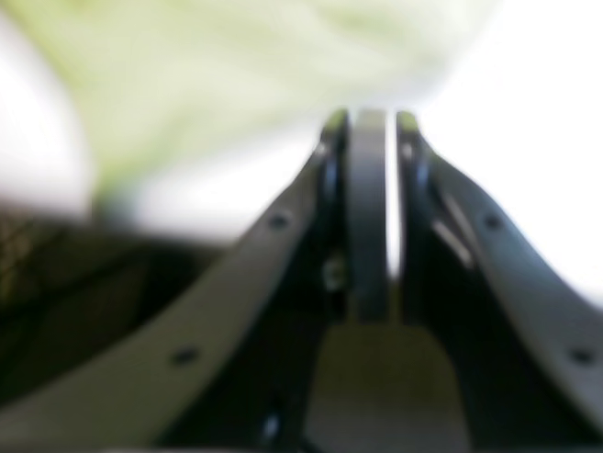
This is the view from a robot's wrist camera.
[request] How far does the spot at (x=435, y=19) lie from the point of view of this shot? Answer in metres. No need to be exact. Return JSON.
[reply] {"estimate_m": 0.21}
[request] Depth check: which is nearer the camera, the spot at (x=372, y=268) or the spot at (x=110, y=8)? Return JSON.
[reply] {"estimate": "spot at (x=372, y=268)"}
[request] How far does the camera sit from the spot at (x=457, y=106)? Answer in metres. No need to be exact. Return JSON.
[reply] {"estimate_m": 0.19}
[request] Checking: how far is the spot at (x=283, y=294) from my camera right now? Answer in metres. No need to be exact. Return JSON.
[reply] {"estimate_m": 0.07}
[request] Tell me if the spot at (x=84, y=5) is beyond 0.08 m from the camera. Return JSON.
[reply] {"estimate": true}
